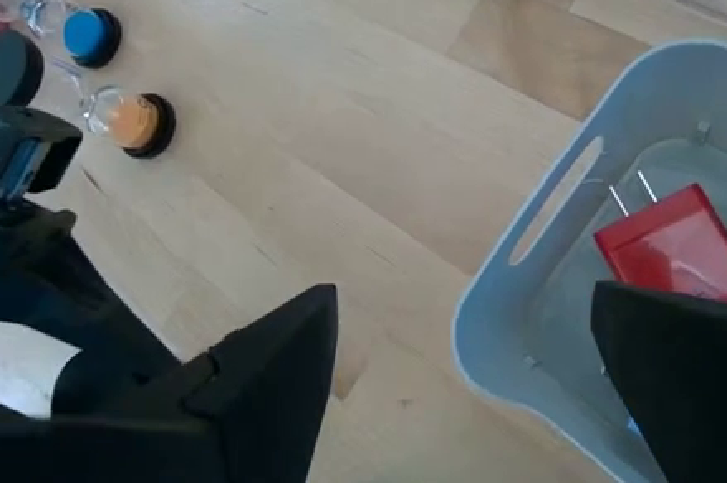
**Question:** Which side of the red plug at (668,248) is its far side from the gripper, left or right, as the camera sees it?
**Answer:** Right.

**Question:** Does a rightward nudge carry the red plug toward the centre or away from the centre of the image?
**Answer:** Away from the centre.

